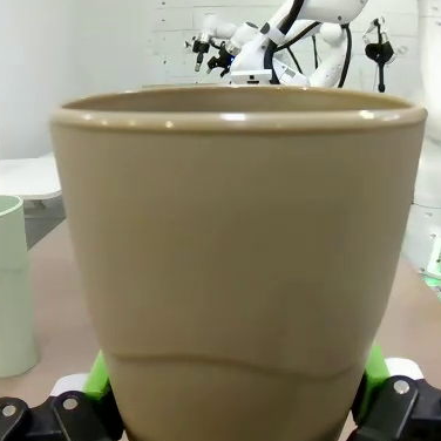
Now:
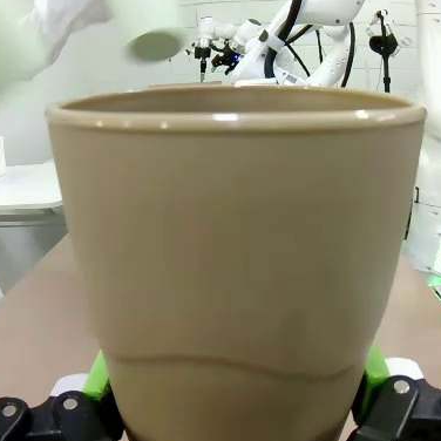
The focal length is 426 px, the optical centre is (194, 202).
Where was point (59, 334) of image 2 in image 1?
[50, 321]
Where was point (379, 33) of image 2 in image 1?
[375, 41]
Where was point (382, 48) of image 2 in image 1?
[378, 56]
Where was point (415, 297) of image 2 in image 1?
[414, 297]
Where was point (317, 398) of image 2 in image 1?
on the gripper
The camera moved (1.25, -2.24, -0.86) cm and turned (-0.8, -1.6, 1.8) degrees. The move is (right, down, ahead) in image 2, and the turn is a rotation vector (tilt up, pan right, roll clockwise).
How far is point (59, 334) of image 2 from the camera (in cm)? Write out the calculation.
Same point in image 1: (50, 321)
Lens distortion: too large to triangulate
Depth by eye: about 47.3 cm
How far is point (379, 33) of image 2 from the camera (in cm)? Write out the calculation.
Same point in image 1: (375, 41)
Lens distortion: too large to triangulate
Depth by eye: about 199.2 cm
